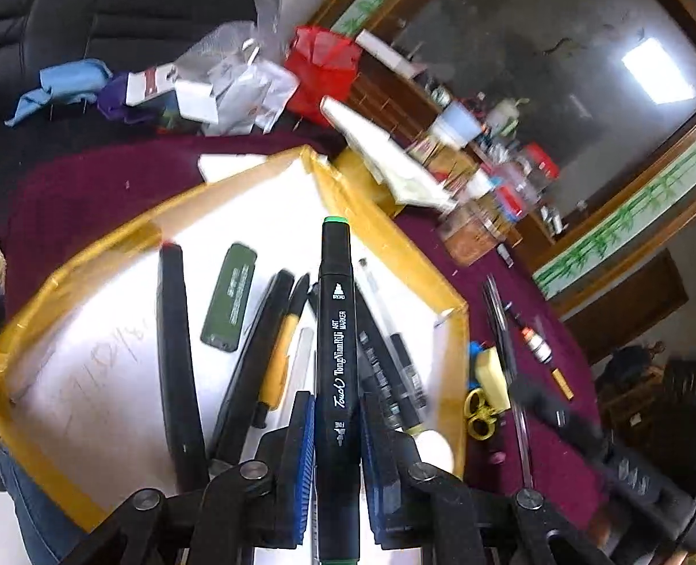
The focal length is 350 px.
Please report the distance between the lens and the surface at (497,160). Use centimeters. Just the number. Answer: 125.6
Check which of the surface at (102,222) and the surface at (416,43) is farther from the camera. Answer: surface at (416,43)
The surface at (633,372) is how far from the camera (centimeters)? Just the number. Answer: 247.6
